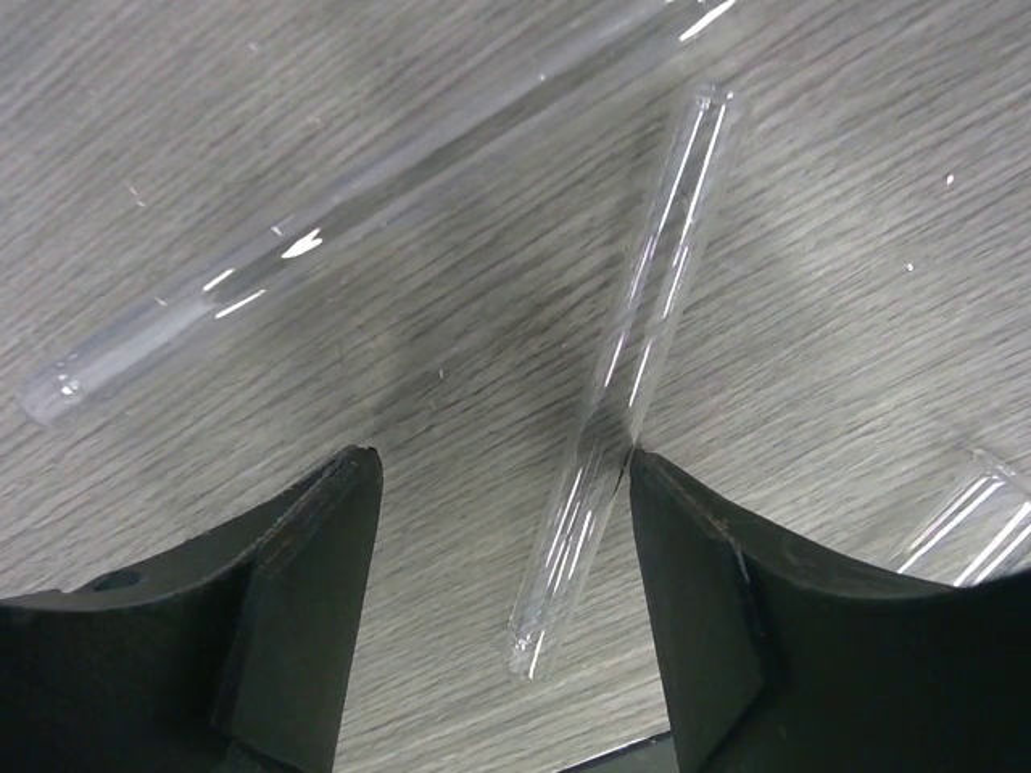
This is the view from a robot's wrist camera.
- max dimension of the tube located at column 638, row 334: 6.1 inches
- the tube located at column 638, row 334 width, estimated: 0.6 inches
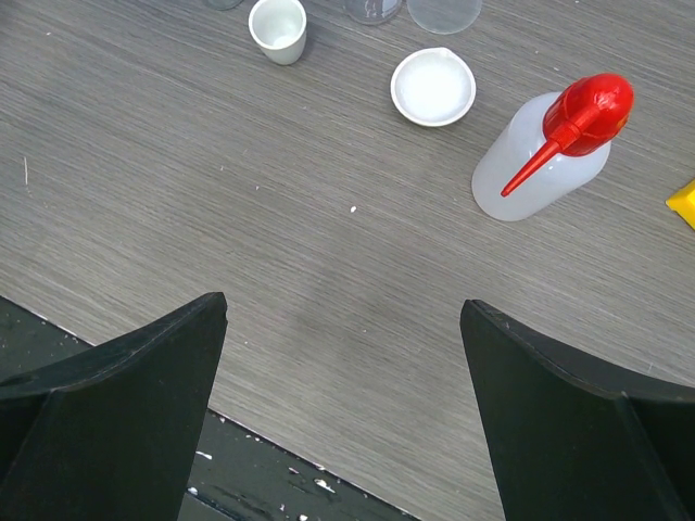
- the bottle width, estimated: 2.2 inches
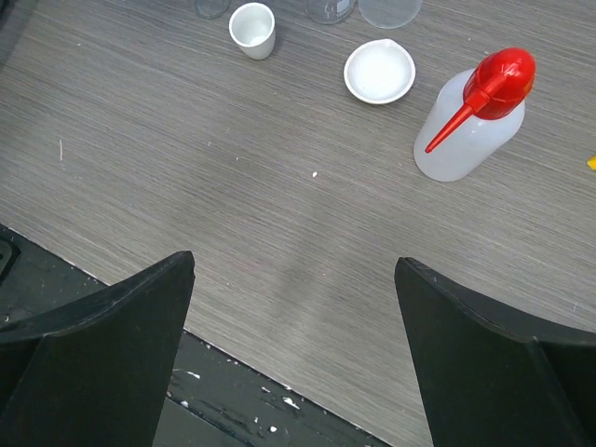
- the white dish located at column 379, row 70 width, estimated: 2.5 inches
